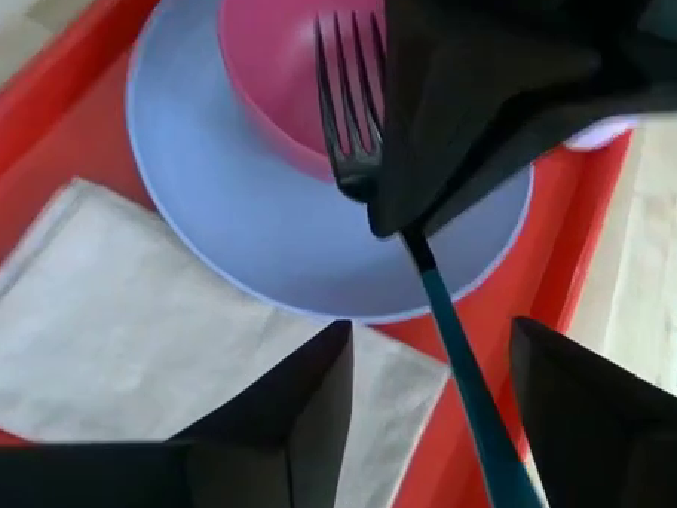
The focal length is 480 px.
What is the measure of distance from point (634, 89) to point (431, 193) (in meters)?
0.04

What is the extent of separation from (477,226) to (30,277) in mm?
244

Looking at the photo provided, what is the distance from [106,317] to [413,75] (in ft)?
0.73

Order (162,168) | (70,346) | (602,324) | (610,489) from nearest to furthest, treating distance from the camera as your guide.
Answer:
(610,489), (70,346), (162,168), (602,324)

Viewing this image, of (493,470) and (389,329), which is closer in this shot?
(493,470)

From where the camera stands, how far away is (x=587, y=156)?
358 millimetres

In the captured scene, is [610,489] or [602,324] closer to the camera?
[610,489]

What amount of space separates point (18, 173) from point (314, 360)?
0.26 metres

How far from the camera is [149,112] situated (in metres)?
0.28

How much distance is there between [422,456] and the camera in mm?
284

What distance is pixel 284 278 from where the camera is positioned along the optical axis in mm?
267

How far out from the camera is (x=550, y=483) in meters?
0.08

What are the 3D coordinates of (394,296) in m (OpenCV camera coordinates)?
(0.031, 0.023, 0.265)

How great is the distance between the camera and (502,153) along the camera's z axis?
0.326 feet

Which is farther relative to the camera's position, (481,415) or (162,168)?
(162,168)

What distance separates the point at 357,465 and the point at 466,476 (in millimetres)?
66

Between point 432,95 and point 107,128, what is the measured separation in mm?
252

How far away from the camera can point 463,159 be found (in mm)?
103

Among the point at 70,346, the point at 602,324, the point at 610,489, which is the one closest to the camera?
the point at 610,489

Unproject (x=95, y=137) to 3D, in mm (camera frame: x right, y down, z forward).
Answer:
(-136, -66, 285)

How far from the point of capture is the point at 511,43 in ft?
0.26

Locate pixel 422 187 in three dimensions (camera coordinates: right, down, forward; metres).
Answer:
(0.019, -0.015, 0.108)

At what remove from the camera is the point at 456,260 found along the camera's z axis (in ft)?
0.93
